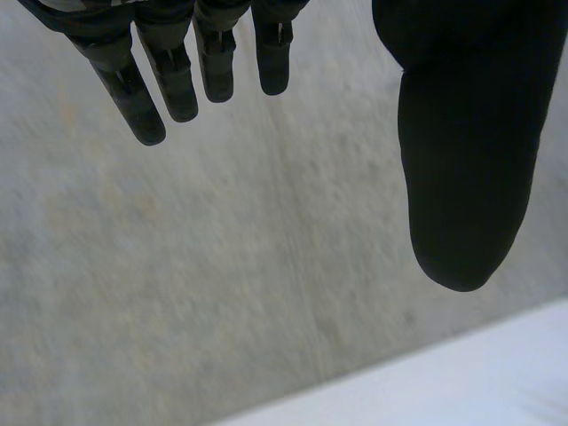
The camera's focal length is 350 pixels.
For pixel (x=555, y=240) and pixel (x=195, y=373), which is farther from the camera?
Pixel (x=555, y=240).
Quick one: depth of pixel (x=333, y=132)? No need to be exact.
28 in.
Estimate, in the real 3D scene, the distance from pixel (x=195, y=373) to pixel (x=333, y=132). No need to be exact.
21 in.
